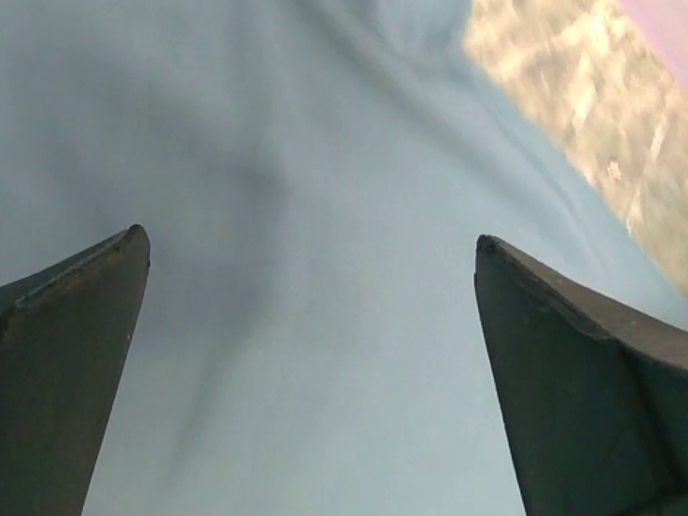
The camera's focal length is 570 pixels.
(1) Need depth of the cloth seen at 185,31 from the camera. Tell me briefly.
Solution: Roughly 9.3 inches from the viewpoint.
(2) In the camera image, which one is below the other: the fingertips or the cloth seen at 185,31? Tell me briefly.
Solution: In the camera image, the fingertips are below the cloth seen at 185,31.
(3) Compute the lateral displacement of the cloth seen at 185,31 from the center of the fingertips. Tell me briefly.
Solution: About 2.2 inches left.
